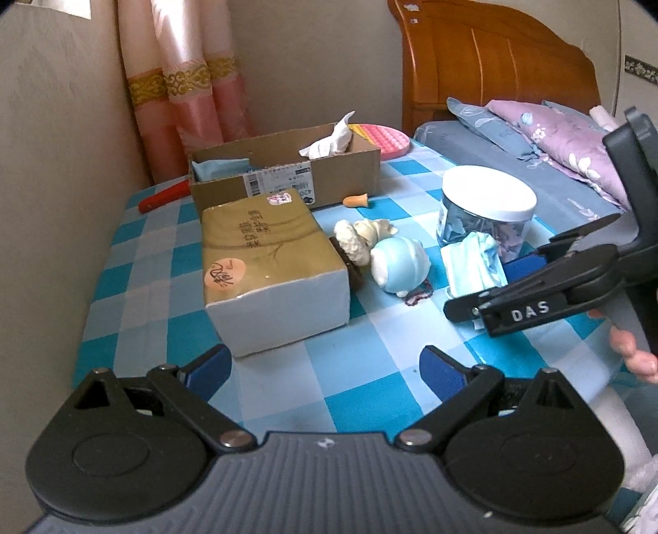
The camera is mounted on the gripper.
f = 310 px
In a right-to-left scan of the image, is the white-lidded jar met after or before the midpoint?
before

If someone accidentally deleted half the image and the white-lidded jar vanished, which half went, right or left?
right

